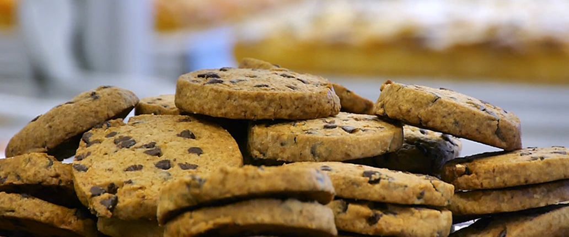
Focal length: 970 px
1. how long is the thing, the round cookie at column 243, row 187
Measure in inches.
About 2.4 in, I think.
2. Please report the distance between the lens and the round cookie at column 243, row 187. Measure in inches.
The round cookie at column 243, row 187 sits about 13.9 in away.
